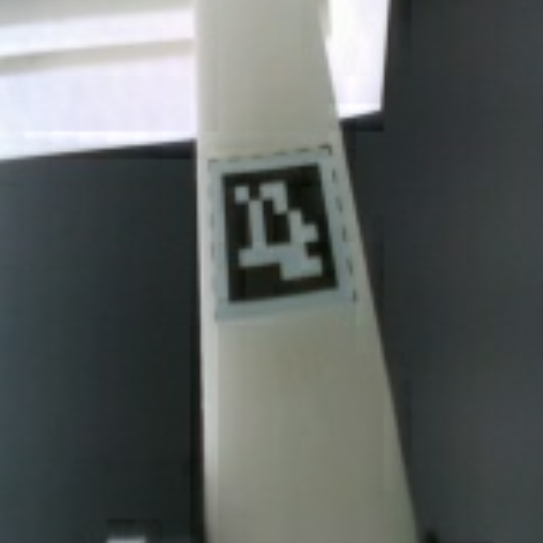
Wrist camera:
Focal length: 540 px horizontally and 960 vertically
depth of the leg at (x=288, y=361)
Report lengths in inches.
3.4 inches.
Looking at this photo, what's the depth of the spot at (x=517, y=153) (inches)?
10.3 inches.
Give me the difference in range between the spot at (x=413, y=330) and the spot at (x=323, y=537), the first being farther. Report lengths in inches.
8.7 inches.
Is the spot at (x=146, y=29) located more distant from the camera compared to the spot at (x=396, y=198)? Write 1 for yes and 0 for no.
0
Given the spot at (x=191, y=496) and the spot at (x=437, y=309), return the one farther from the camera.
The spot at (x=191, y=496).
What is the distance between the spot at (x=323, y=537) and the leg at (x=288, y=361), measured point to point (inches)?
0.7 inches.
